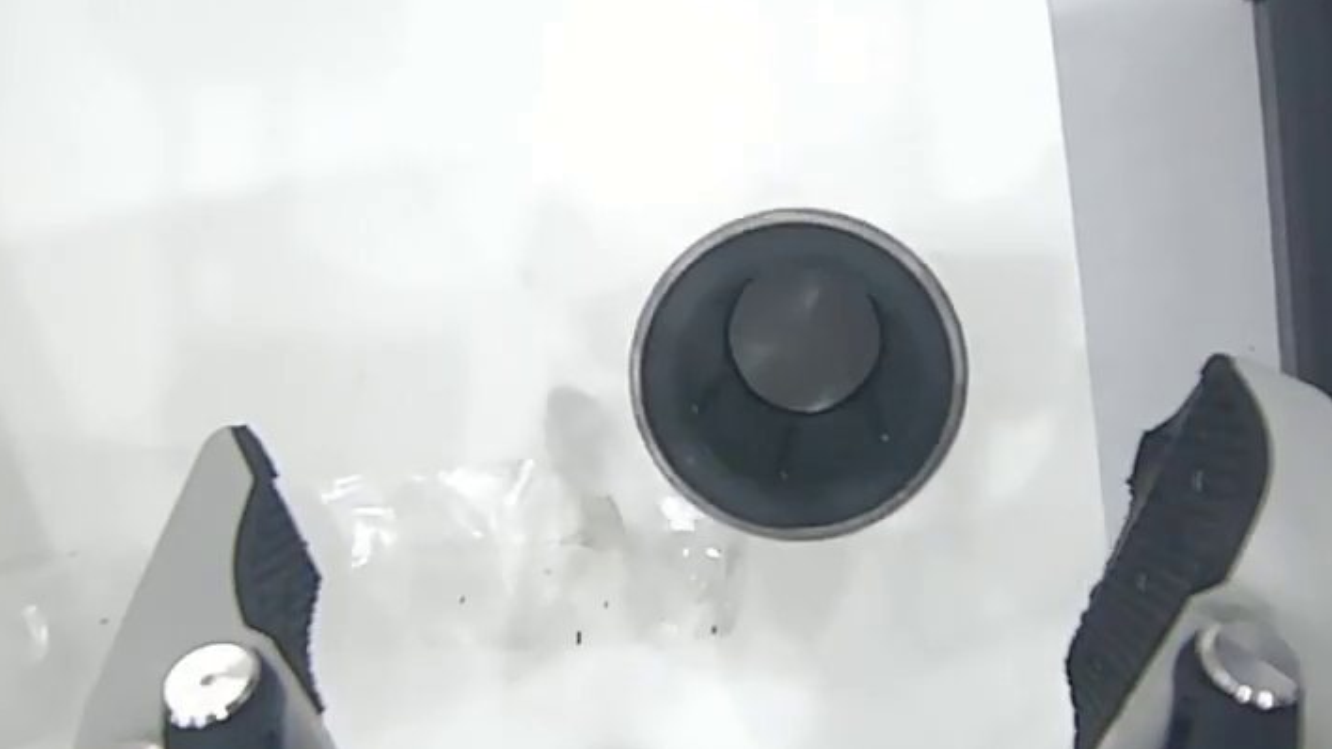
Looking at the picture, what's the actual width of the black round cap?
4.9 centimeters.

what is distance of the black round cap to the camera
15.0 centimeters.

